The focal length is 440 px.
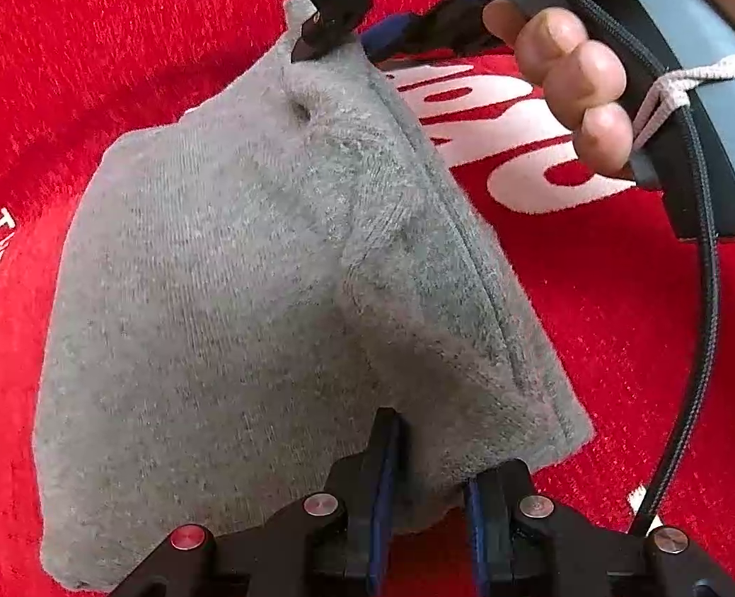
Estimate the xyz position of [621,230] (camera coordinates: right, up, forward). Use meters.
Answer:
(0.133, 0.037, 0.201)

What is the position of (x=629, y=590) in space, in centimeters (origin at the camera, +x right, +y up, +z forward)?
(4.5, -5.3, 5.5)

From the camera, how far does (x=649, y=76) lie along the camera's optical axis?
0.242 feet

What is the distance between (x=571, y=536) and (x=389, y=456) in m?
0.044

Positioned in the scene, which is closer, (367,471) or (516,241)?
(367,471)

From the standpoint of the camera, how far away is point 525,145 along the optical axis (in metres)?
0.258

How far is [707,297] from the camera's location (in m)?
0.068

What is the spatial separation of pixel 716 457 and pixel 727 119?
5.57 inches

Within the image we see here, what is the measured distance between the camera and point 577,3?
8.4cm

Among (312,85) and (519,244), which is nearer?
(312,85)

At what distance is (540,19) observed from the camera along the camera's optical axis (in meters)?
0.089

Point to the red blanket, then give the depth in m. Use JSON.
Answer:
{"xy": [675, 337], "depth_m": 0.160}

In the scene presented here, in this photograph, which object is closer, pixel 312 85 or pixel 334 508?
pixel 334 508

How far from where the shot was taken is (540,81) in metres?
0.099

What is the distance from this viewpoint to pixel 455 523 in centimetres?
13.4

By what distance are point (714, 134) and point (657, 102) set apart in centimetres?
1.6

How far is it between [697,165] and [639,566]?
0.080 m

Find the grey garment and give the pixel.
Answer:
[257, 280]

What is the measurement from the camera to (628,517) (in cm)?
12.3
